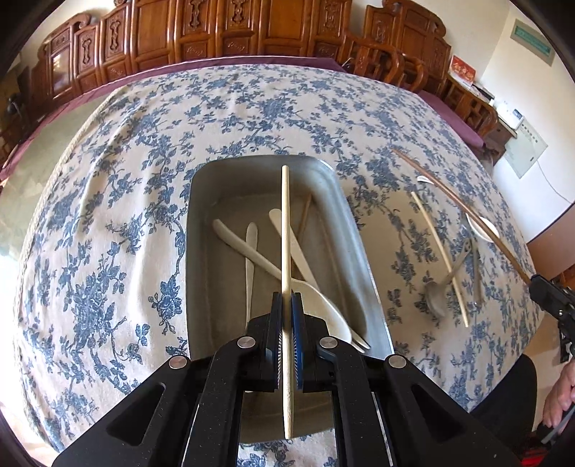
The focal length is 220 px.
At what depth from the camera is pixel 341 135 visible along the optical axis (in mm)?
308

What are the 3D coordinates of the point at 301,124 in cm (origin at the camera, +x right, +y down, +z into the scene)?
(2.2, -18.3, 30.2)

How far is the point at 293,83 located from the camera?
1.297ft

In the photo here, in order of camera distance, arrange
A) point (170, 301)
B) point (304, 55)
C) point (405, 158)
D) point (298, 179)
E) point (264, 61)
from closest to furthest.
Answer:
point (170, 301)
point (298, 179)
point (405, 158)
point (264, 61)
point (304, 55)

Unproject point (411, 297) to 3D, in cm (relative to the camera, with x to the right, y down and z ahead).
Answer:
(12.7, 5.4, 19.6)

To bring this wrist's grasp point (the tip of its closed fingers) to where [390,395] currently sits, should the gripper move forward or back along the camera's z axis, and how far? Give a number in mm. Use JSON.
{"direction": "back", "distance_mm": 77}

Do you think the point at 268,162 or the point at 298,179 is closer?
the point at 268,162

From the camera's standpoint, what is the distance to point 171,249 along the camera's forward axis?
187 millimetres

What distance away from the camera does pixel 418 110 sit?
46.2 cm

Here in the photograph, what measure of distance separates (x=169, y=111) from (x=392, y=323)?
45.6cm

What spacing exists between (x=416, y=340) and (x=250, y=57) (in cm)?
122.5

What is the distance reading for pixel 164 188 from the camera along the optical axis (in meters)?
0.220

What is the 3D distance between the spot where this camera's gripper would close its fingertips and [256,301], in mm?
53

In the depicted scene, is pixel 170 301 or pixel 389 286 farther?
pixel 389 286

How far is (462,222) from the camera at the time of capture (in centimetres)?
26.2

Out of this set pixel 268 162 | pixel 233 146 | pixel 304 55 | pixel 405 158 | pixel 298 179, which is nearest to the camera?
pixel 268 162

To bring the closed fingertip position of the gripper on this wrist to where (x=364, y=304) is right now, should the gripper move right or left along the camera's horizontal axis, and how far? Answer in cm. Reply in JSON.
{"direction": "right", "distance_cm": 5.8}

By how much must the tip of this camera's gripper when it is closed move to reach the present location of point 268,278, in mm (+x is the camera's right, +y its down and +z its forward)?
(-15, -6, 56)

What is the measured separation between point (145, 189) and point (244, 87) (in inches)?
12.05

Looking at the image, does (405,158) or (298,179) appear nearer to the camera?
(298,179)

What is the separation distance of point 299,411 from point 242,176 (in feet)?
0.683

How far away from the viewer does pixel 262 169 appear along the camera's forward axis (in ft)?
0.636

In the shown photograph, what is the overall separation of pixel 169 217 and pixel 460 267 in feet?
1.161

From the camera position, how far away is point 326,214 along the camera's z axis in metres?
0.212

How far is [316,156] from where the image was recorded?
27.4 centimetres

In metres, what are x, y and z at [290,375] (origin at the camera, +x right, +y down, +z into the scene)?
(0.002, 0.074, 0.109)

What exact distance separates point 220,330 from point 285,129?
0.908ft
